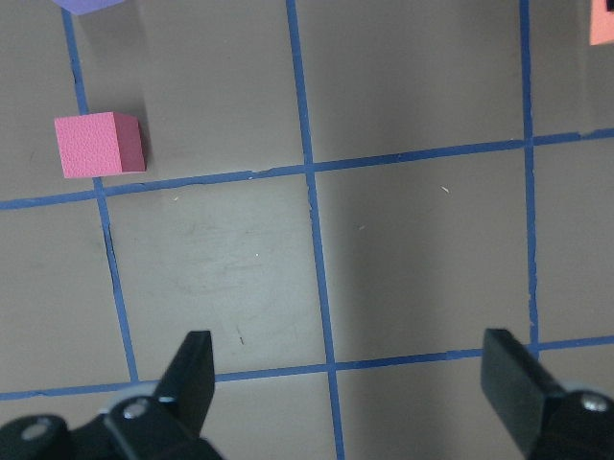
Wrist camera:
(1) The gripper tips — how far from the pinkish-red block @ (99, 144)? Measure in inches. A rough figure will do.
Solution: 15 inches.
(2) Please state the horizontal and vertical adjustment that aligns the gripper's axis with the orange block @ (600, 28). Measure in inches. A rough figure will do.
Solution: Right 9 inches and up 6 inches.
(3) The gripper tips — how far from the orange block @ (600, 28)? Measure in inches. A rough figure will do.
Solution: 16 inches.
